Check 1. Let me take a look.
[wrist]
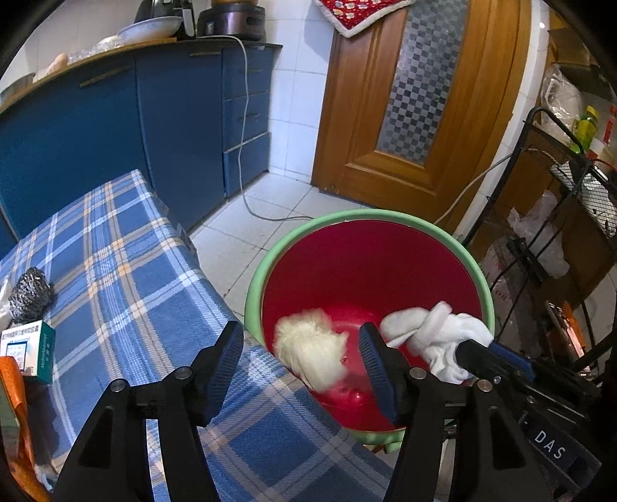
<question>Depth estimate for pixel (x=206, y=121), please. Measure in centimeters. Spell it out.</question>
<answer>Seventy-three centimetres.</answer>
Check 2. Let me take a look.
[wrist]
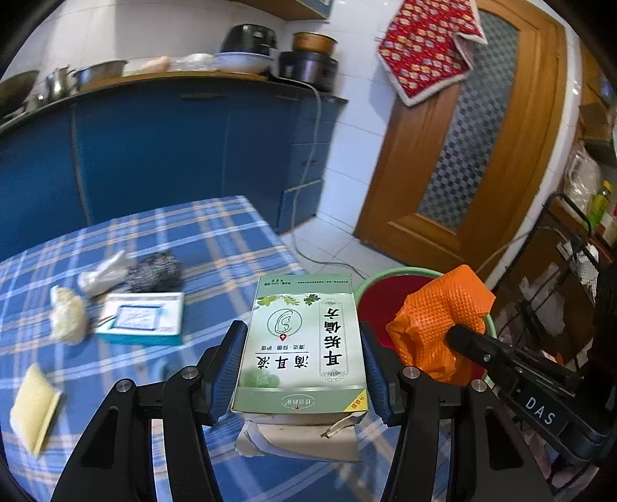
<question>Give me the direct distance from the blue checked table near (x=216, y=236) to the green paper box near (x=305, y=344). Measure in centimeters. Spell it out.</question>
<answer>Twenty-six centimetres.</answer>
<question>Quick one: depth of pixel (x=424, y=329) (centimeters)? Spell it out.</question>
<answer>Fifteen centimetres.</answer>
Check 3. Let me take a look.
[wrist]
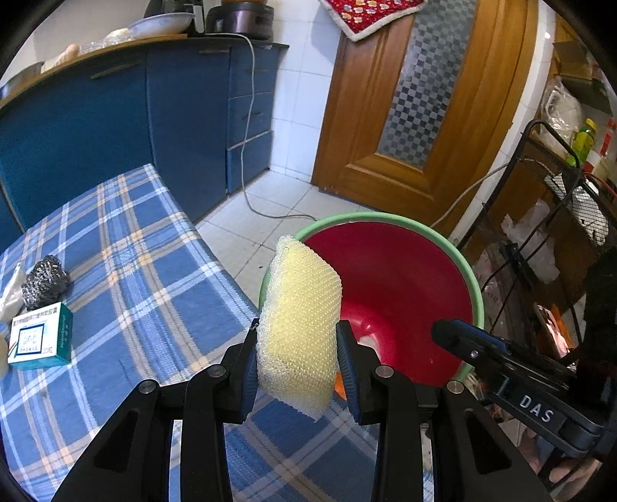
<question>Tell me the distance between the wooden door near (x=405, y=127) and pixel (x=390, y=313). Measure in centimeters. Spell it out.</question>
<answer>Ninety-two centimetres.</answer>
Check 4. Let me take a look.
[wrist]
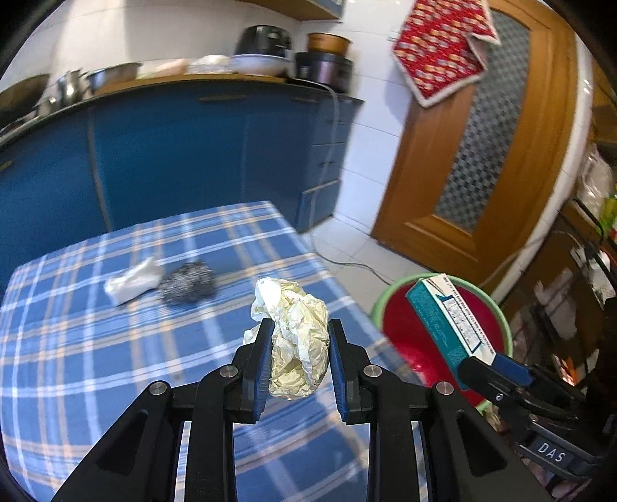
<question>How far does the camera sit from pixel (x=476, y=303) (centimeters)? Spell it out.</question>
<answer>Thirty-three centimetres.</answer>
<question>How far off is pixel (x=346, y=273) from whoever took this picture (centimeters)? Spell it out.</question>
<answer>One hundred seventeen centimetres.</answer>
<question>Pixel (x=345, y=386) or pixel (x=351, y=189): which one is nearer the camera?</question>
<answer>Pixel (x=345, y=386).</answer>
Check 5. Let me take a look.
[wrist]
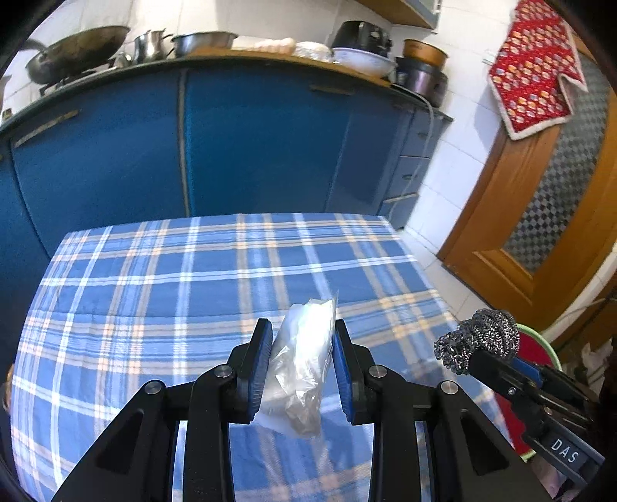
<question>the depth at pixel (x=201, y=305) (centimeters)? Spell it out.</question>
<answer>Twenty-two centimetres.</answer>
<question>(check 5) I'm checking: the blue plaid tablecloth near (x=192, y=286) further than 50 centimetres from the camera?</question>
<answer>No.</answer>
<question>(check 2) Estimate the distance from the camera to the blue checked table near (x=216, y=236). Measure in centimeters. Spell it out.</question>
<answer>Thirty-two centimetres.</answer>
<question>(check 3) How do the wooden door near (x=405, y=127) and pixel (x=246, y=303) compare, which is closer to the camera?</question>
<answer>Pixel (x=246, y=303).</answer>
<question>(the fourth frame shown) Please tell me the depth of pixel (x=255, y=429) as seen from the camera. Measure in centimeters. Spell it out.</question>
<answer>Sixteen centimetres.</answer>
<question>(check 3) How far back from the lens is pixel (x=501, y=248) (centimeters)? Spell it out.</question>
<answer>Thirty-nine centimetres.</answer>
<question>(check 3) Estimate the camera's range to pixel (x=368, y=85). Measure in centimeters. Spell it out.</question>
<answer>Eighty centimetres.</answer>
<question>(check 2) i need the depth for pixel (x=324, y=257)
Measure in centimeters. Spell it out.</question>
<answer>One hundred twenty-seven centimetres.</answer>
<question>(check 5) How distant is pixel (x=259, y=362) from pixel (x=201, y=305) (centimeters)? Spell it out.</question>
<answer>Sixteen centimetres.</answer>
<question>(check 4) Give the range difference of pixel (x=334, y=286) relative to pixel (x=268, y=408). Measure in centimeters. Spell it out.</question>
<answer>Twelve centimetres.</answer>
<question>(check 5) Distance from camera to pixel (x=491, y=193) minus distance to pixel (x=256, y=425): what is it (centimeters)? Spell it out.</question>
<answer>Seventy-one centimetres.</answer>
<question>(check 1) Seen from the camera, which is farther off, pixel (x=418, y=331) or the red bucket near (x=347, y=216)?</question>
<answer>The red bucket near (x=347, y=216).</answer>
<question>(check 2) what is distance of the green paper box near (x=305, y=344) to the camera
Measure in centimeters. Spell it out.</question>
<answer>Ten centimetres.</answer>
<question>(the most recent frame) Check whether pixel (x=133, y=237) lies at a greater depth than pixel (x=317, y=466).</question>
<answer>Yes.</answer>
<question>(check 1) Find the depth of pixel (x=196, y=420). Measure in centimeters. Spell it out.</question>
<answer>Six centimetres.</answer>
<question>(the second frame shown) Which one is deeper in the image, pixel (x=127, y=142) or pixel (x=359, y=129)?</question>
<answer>Pixel (x=359, y=129).</answer>
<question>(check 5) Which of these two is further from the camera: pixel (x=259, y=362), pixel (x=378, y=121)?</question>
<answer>Pixel (x=378, y=121).</answer>
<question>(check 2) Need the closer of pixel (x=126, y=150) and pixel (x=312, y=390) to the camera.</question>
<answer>Pixel (x=312, y=390).</answer>
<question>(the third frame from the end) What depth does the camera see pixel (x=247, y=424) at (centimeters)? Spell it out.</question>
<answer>Twelve centimetres.</answer>
